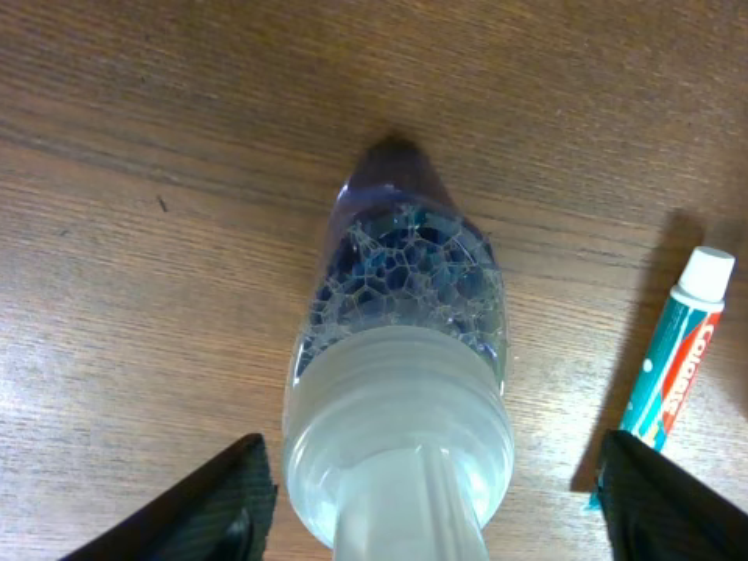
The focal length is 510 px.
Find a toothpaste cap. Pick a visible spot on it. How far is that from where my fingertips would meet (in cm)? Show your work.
Where the fingertips would meet: at (435, 460), depth ≈ 9.5 cm
Toothpaste cap: at (705, 281), depth ≈ 20.9 cm
Forward = object depth - fingertip depth = 20.9 - 9.5 = 11.4 cm
Right of the fingertips ≈ 11.0 cm
Down from the fingertips ≈ -3.4 cm
Distance = √(forward² + right² + down²) = √(11.4² + 11.0² + (-3.4)²) = 16.2 cm
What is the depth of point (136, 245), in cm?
18.9
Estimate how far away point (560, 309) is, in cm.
22.2
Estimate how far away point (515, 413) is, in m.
0.240
